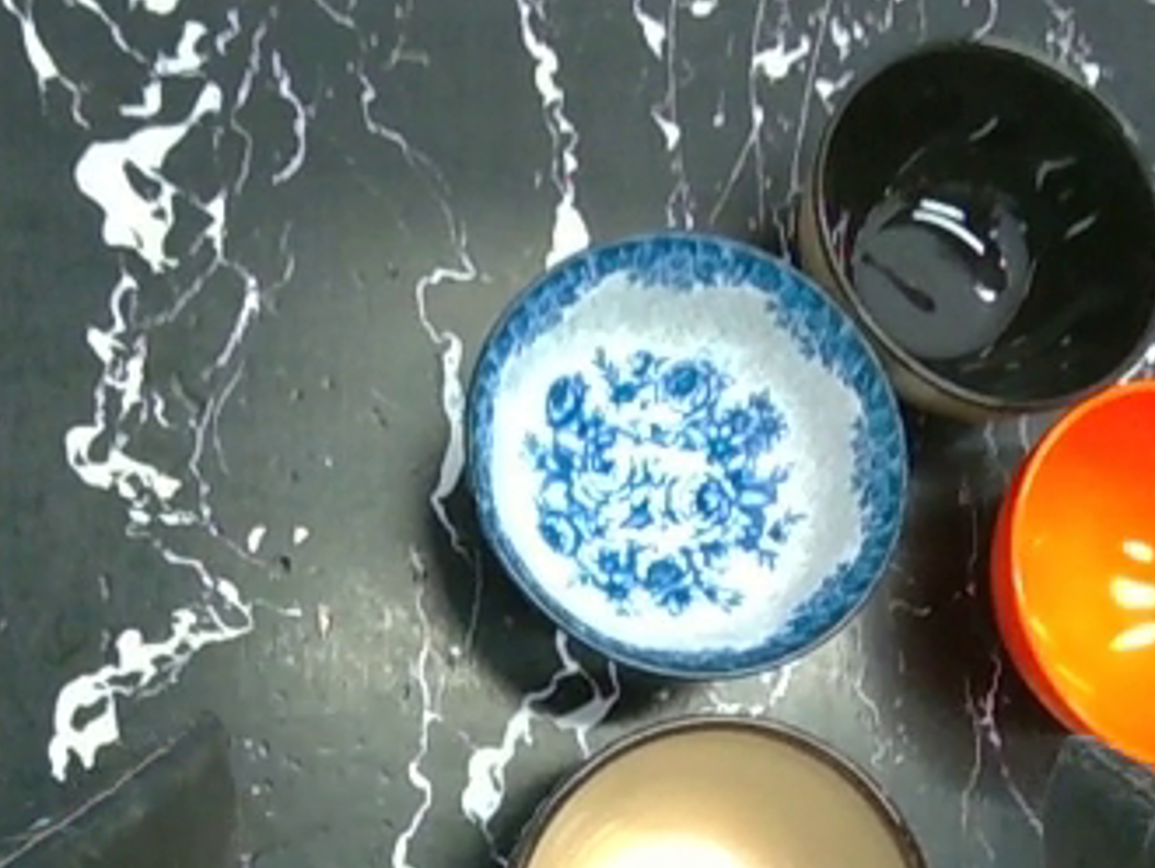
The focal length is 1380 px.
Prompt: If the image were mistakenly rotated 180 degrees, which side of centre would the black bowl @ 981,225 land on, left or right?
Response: Left

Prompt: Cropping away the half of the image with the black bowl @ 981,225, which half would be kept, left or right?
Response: Left

